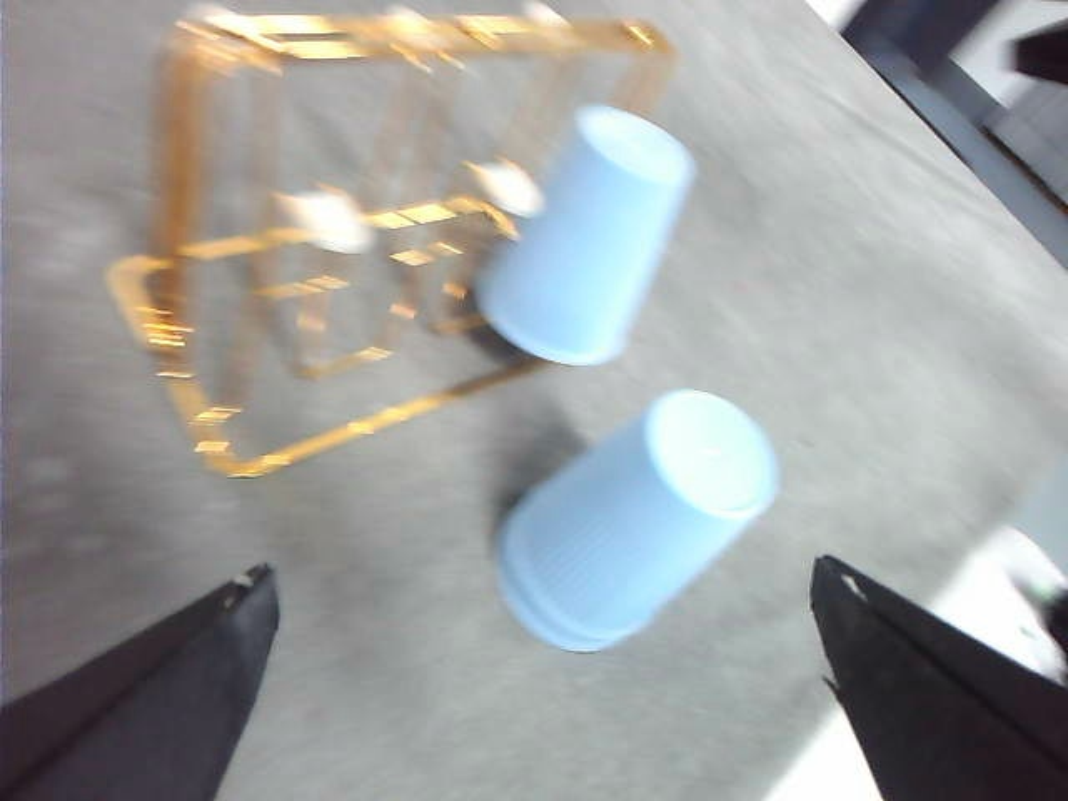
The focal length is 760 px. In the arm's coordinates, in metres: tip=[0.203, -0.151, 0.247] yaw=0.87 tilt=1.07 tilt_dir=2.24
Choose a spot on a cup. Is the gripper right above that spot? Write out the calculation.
Cup: pixel (603, 543)
Spot straight below the gripper: below the picture
Gap right in the picture: about 0.077 m
Gap up in the picture: about 0.094 m
Picture right, in the arm's axes = (cos(yaw), sin(yaw)) = (cos(0.87), sin(0.87)) = (0.645, 0.764)
Picture up, in the arm's axes = (-sin(yaw), cos(yaw)) = (-0.764, 0.645)
Move = gap right * picture right + gap up * picture up = 0.077 * (0.645, 0.764) + 0.094 * (-0.764, 0.645) = (-0.022, 0.119) m
Goal = tip + move = (0.203, -0.151) + (-0.022, 0.119) = (0.181, -0.032) m
Distance to move = sqrt((-0.022)^2 + 0.119^2) = 0.121 m
Lined up (within 0.02 m)? 0.121 >= 0.02, so no
